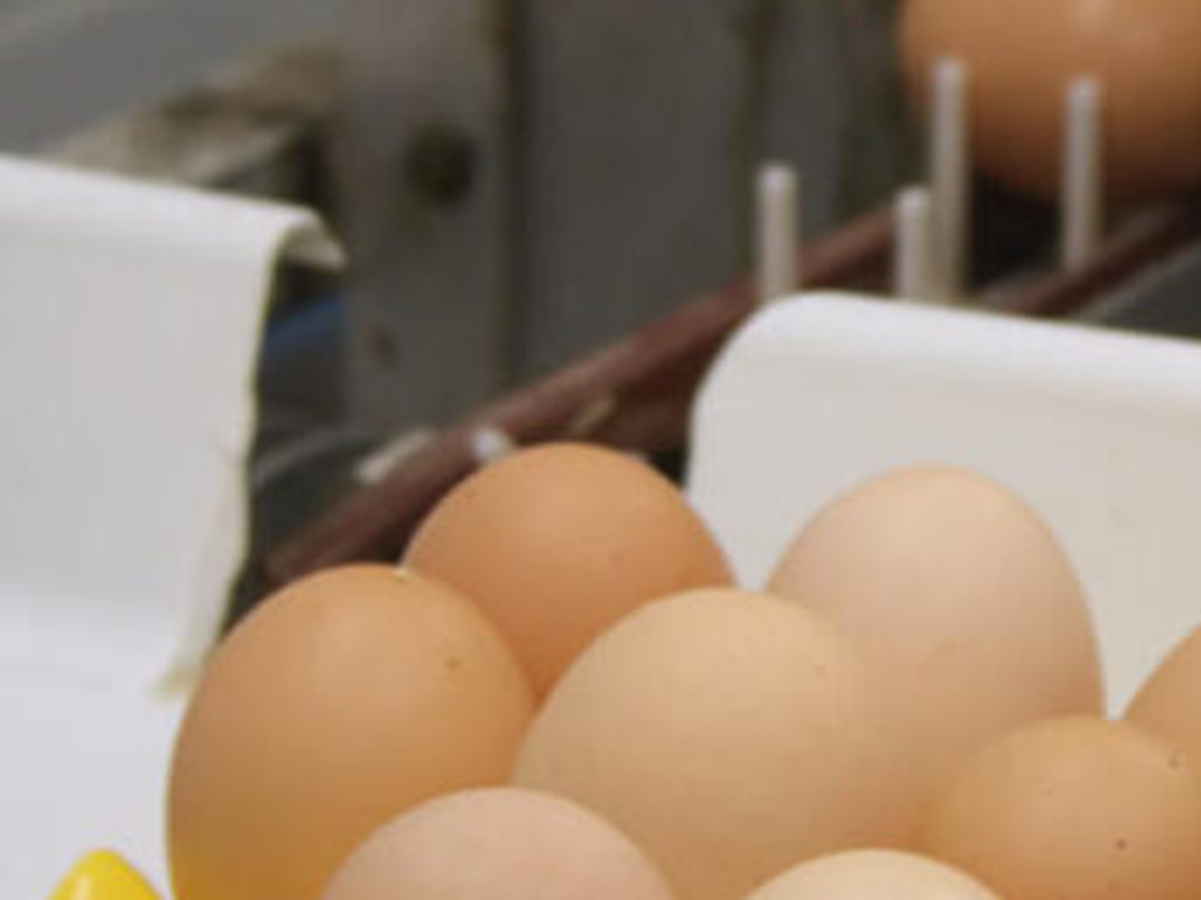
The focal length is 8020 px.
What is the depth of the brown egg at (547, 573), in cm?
90.3
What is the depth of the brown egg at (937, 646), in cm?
89.0
